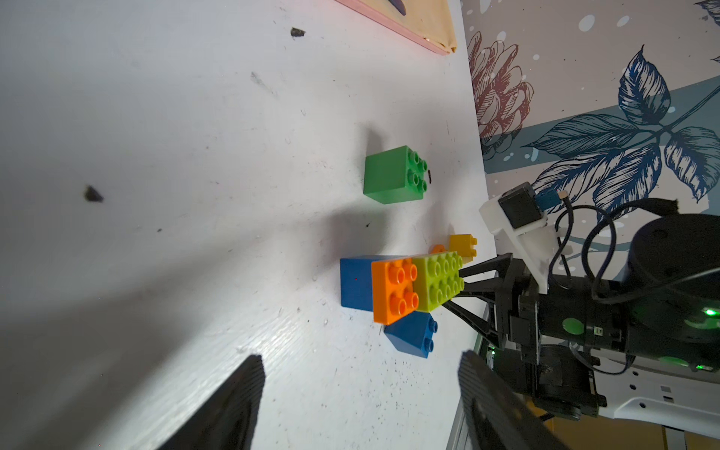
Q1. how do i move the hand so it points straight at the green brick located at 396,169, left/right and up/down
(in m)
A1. Right by 0.028 meters, up by 0.033 meters.

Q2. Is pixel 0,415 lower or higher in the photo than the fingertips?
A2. Lower.

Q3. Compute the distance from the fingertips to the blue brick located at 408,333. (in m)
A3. Approx. 0.130 meters.

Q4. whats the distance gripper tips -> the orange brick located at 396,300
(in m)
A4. Approx. 0.048 meters.

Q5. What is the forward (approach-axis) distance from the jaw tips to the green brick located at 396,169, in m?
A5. Approx. 0.125 meters.

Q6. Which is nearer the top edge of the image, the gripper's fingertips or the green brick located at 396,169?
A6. The green brick located at 396,169.

